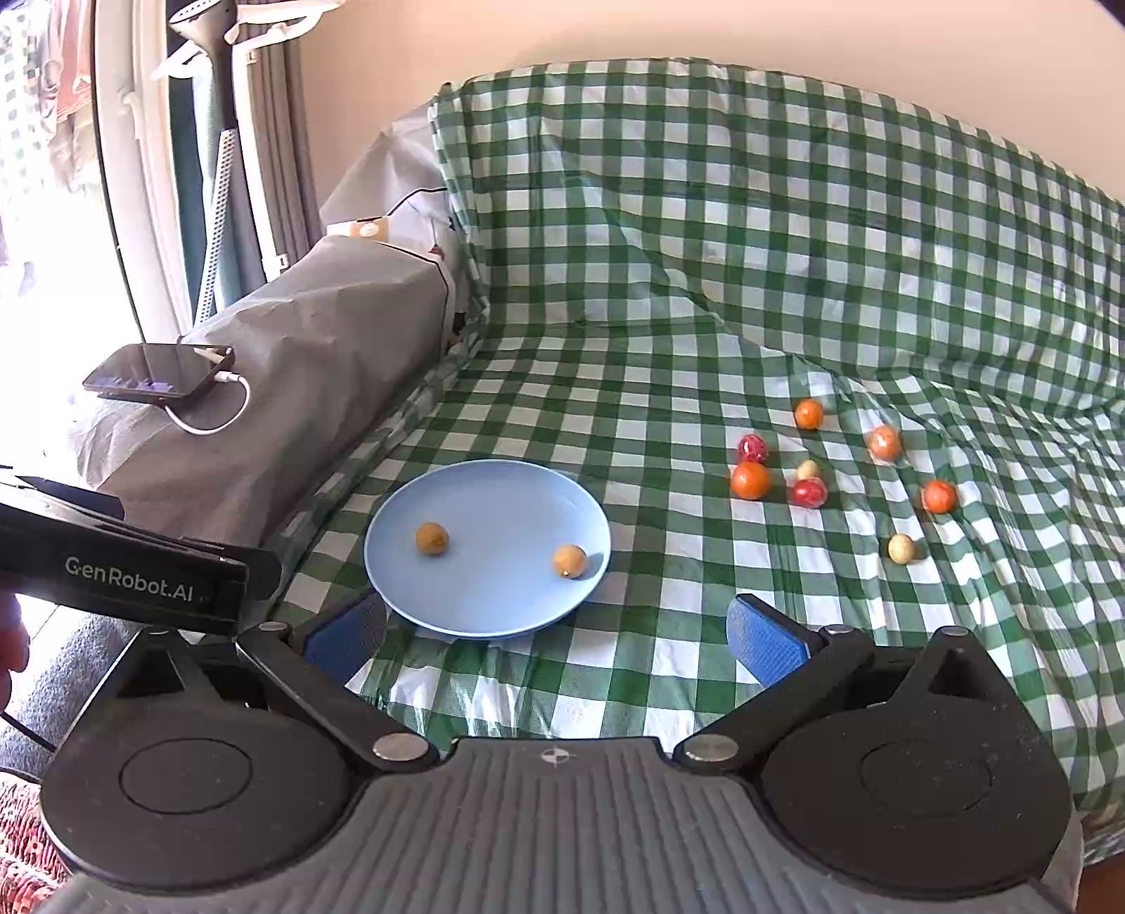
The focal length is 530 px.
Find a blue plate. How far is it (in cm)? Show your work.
Position in the image: (505, 515)
Endpoints: (364, 548), (609, 548)
Size in pixels = 609 - 364 = 245 px
True size ≈ 19.8 cm
Distance from the camera = focal length * true size / size in pixels = 530 * 19.8 / 245 = 42.8 cm
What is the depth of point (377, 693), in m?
0.33
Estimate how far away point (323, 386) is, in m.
0.47
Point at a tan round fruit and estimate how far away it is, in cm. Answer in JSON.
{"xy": [431, 538], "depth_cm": 41.8}
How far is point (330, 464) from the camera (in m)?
0.51
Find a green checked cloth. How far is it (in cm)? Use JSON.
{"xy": [697, 245], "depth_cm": 66.4}
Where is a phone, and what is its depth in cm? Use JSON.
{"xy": [142, 372], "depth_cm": 34.4}
